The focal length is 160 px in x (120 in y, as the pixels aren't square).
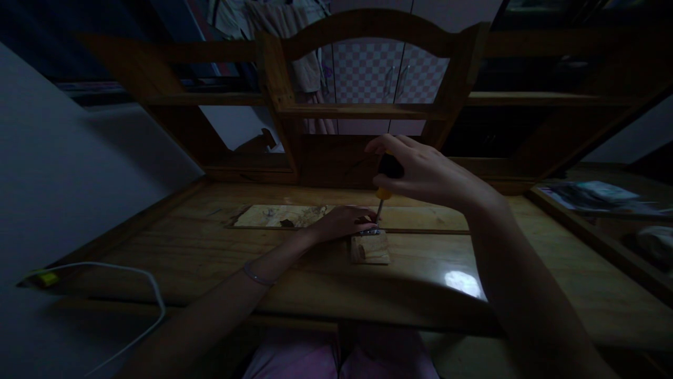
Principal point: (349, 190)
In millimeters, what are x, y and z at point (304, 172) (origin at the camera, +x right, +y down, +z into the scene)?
(-136, -71, 498)

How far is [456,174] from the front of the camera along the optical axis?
0.16 m

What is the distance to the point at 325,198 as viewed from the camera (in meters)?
0.46

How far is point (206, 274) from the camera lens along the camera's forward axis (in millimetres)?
279

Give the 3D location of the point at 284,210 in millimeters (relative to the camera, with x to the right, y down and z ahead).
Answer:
(-158, 66, 400)

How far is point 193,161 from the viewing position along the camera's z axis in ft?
1.57

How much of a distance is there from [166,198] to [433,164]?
2.251 feet

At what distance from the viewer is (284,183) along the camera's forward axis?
525 millimetres

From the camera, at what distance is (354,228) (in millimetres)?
296

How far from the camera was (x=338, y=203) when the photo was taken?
1.420 ft

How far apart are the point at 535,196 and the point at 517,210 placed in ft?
0.35

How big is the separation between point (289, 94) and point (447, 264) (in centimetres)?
57.5

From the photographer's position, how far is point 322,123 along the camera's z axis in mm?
1026

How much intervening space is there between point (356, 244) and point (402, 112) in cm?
35.7

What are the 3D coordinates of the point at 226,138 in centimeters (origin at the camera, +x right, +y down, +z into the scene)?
(-63.5, -35.7, 84.0)

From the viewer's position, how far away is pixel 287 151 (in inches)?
16.07

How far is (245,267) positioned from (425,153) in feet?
1.04
